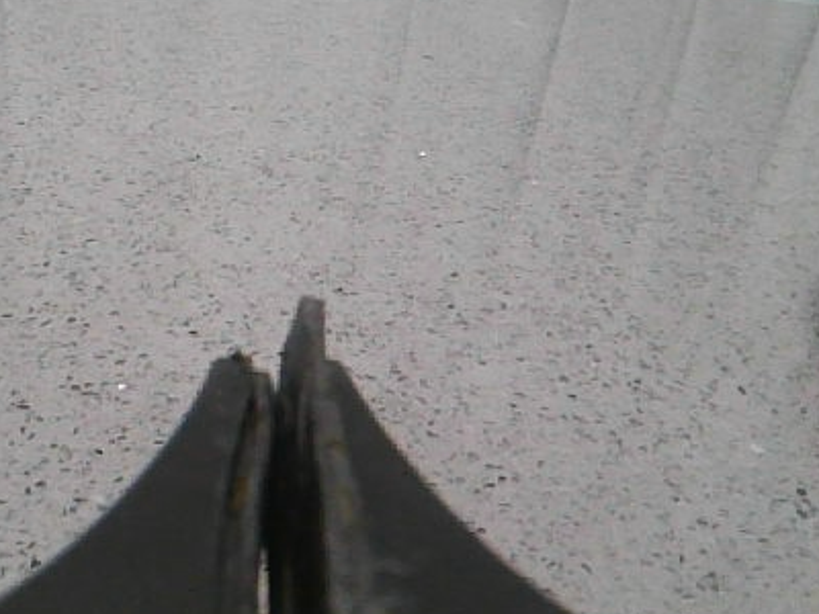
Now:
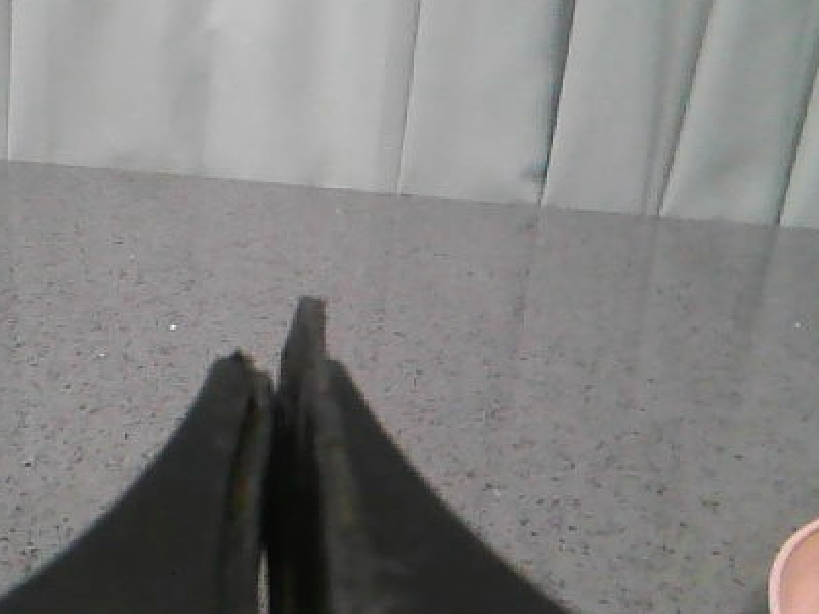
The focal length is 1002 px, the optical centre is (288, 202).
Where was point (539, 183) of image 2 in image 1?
out of view
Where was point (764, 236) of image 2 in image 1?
[810, 19]
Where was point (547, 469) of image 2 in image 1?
[590, 169]
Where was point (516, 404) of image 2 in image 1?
[555, 118]
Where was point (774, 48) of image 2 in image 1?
out of view
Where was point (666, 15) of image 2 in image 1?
out of view
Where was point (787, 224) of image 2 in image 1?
out of view
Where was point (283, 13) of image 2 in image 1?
out of view
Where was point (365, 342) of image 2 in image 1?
[390, 62]
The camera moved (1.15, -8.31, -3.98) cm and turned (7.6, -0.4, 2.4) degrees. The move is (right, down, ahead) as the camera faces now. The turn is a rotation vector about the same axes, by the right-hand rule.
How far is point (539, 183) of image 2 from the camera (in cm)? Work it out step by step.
Same point in image 1: out of view, so can't triangulate
Depth ≈ 80.7 cm
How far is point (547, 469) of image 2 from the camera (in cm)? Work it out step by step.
Same point in image 1: (590, 169)
Lens distortion: small
Corrected for the turn = (590, 169) rotated by (-7.6, 0.4, -2.4) degrees = (600, 289)
Shift in y = 289 - 469 = -180 px
Pixels from centre = 289 - 202 = 87 px
Depth = (focal length · move down - pixels from centre · move ahead) / shift = (1002 · (-8.31) - 87 · (-3.98)) / (-180) = (-8326.62 - (-346.26)) / (-180) = -7980.36 / (-180) = 44.3 cm
